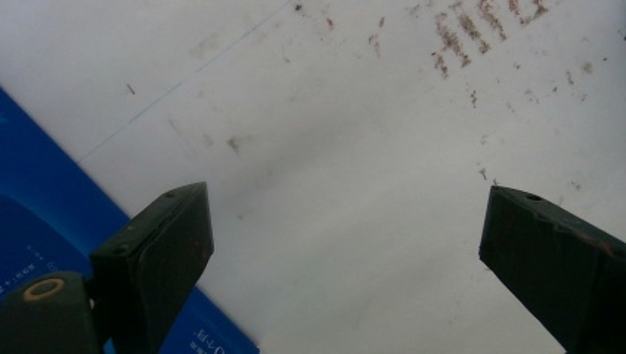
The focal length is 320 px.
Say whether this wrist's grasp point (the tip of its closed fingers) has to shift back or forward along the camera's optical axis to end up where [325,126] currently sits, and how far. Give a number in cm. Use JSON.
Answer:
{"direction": "forward", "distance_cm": 6.6}

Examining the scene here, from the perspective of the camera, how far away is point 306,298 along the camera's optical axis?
0.695 feet

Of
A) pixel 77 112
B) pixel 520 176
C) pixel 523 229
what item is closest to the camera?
pixel 523 229

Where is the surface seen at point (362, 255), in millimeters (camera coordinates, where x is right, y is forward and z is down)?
(31, 205, 50)

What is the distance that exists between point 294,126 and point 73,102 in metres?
0.116

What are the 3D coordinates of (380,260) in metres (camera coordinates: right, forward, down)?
(0.043, 0.207, 0.053)

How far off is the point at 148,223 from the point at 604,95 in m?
0.243

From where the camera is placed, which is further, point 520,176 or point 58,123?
point 520,176

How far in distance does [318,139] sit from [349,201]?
4.3 cm

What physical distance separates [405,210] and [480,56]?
0.096 meters

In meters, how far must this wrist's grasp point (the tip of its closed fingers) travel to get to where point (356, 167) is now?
0.078

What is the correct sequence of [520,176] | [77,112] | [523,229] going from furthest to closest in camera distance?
[520,176]
[77,112]
[523,229]

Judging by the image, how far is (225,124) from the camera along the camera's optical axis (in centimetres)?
17.5

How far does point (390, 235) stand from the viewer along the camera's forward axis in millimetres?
202

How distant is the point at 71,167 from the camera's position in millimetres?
172

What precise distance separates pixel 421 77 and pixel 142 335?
0.169m

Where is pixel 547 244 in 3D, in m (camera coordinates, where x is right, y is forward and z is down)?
(0.052, 0.071, 0.015)

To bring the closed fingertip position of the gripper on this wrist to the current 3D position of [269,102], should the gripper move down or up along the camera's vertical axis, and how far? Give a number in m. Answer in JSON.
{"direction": "up", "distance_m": 0.048}

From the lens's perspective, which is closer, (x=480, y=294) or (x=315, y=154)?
(x=315, y=154)

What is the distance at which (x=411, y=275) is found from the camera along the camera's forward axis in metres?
0.211

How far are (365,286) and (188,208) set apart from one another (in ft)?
0.521

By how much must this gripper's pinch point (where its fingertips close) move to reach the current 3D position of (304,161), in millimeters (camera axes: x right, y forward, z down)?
(-14, 72, -17)

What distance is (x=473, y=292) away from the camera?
21.8 centimetres

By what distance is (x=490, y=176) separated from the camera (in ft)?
0.642

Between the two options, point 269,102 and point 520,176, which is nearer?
point 269,102

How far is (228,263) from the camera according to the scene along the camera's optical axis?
0.661ft

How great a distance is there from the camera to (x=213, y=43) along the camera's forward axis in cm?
16.2
